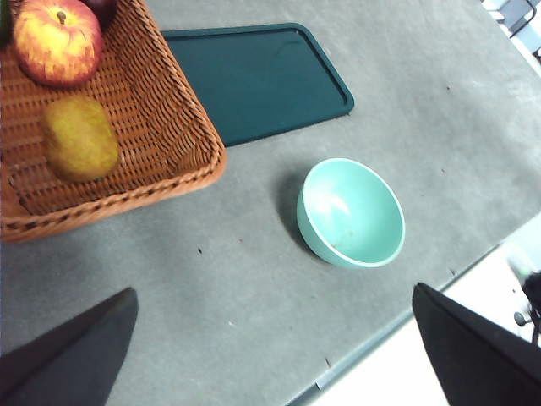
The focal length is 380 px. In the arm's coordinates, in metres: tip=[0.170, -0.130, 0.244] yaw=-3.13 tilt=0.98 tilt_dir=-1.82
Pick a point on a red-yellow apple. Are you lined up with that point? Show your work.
Red-yellow apple: at (57, 40)
Spot straight below the gripper: (173, 387)
Gap right in the image ≈ -0.140 m
Gap up in the image ≈ 0.240 m
Image right, in the arm's axes = (cos(yaw), sin(yaw)) = (cos(-3.13), sin(-3.13)) = (-1.000, -0.012)
Image up, in the arm's axes = (-sin(yaw), cos(yaw)) = (0.012, -1.000)
Move = gap right × image right + gap up × image up = -0.140 × (-1.000, -0.012) + 0.240 × (0.012, -1.000) = (0.143, -0.238) m
New position = tip + move = (0.170, -0.130) + (0.143, -0.238) = (0.313, -0.368) m
Distance to move = √(0.143² + (-0.238)²) = 0.278 m
Lined up (within 0.02 m)? 0.278 ≥ 0.02, so no
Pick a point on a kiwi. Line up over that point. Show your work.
Kiwi: at (80, 138)
Spot straight below the gripper: (173, 387)
Gap right in the image ≈ -0.105 m
Gap up in the image ≈ 0.163 m
Image right, in the arm's axes = (cos(yaw), sin(yaw)) = (cos(-3.13), sin(-3.13)) = (-1.000, -0.012)
Image up, in the arm's axes = (-sin(yaw), cos(yaw)) = (0.012, -1.000)
Move = gap right × image right + gap up × image up = -0.105 × (-1.000, -0.012) + 0.163 × (0.012, -1.000) = (0.107, -0.162) m
New position = tip + move = (0.170, -0.130) + (0.107, -0.162) = (0.277, -0.292) m
Distance to move = √(0.107² + (-0.162)²) = 0.194 m
Lined up to begin with (within 0.02 m)? 0.194 ≥ 0.02, so no
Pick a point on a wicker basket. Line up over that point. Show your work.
Wicker basket: at (161, 127)
Spot straight below the gripper: (173, 387)
Gap right in the image ≈ -0.049 m
Gap up in the image ≈ 0.227 m
Image right, in the arm's axes = (cos(yaw), sin(yaw)) = (cos(-3.13), sin(-3.13)) = (-1.000, -0.012)
Image up, in the arm's axes = (-sin(yaw), cos(yaw)) = (0.012, -1.000)
Move = gap right × image right + gap up × image up = -0.049 × (-1.000, -0.012) + 0.227 × (0.012, -1.000) = (0.052, -0.226) m
New position = tip + move = (0.170, -0.130) + (0.052, -0.226) = (0.222, -0.356) m
Distance to move = √(0.052² + (-0.226)²) = 0.232 m
Lined up to begin with (within 0.02 m)? 0.232 ≥ 0.02, so no
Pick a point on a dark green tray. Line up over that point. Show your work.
Dark green tray: at (254, 80)
Spot straight below the gripper: (173, 387)
Gap right in the image ≈ 0.047 m
Gap up in the image ≈ 0.353 m
Image right, in the arm's axes = (cos(yaw), sin(yaw)) = (cos(-3.13), sin(-3.13)) = (-1.000, -0.012)
Image up, in the arm's axes = (-sin(yaw), cos(yaw)) = (0.012, -1.000)
Move = gap right × image right + gap up × image up = 0.047 × (-1.000, -0.012) + 0.353 × (0.012, -1.000) = (-0.043, -0.354) m
New position = tip + move = (0.170, -0.130) + (-0.043, -0.354) = (0.127, -0.484) m
Distance to move = √((-0.043)² + (-0.354)²) = 0.357 m
Lined up to begin with (within 0.02 m)? 0.357 ≥ 0.02, so no
